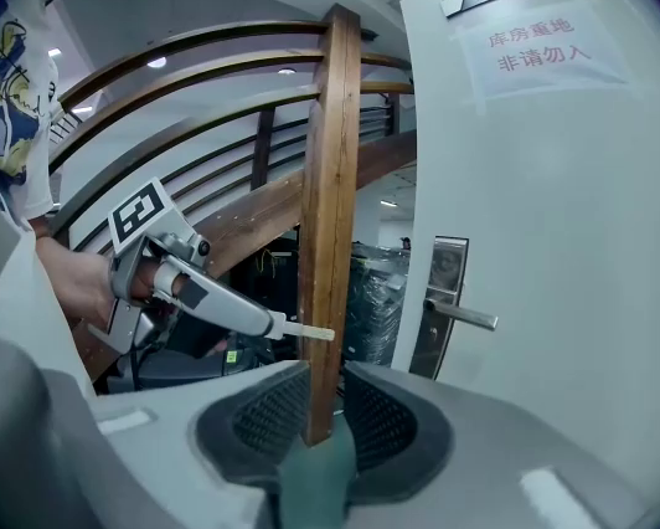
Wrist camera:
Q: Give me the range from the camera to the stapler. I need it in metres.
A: No stapler in view, so I can't say.
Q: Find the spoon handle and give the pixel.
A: I can't see the spoon handle here.
Q: Please report the distance between the lens and the handle. I need it in metres.
A: Close to 0.252 m.
